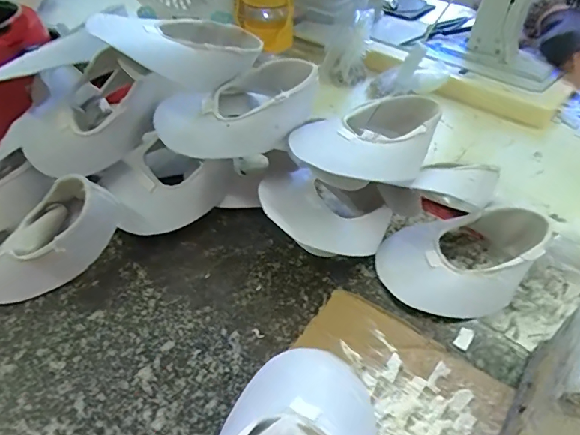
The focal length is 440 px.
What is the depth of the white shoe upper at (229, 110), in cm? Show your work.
Opposite edges: (158, 137), (317, 81)
Actual size ≈ 17.5 cm
Apparent size = √((317 - 158)² + (137 - 81)²) = 169 px
Distance = focal length × actual size / apparent size = 440 × 17.5 / 169 = 45.6 cm
